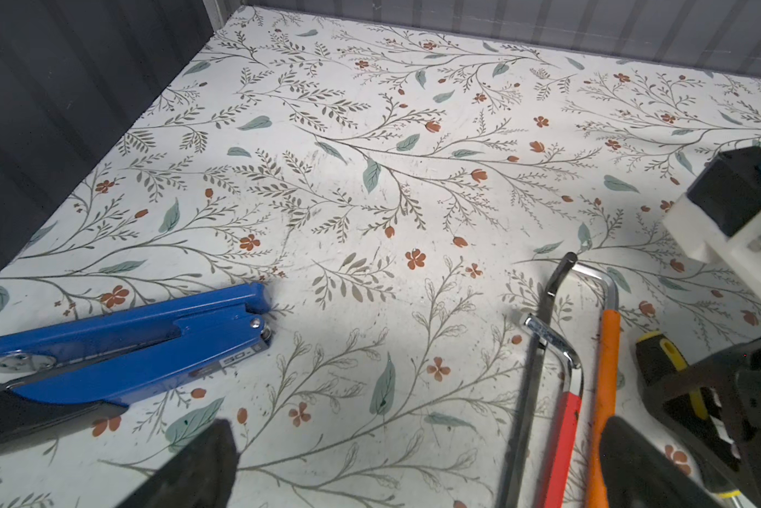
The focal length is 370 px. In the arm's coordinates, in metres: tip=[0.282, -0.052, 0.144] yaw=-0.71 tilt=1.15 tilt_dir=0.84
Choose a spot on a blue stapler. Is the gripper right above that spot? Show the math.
Blue stapler: at (96, 363)
Where the gripper would land: (400, 498)
Offset right in the image ~ -0.174 m
Offset up in the image ~ 0.057 m
Image right, in the arm's axes = (cos(yaw), sin(yaw)) = (cos(-0.71), sin(-0.71)) = (0.758, -0.652)
Image up, in the arm's axes = (-sin(yaw), cos(yaw)) = (0.652, 0.758)
Move = offset right * image right + offset up * image up = -0.174 * (0.758, -0.652) + 0.057 * (0.652, 0.758) = (-0.095, 0.157) m
New position = tip + move = (0.282, -0.052) + (-0.095, 0.157) = (0.187, 0.105) m
Length of the move = sqrt((-0.095)**2 + 0.157**2) = 0.184 m
Lined up (within 0.02 m)? 0.184 >= 0.02, so no
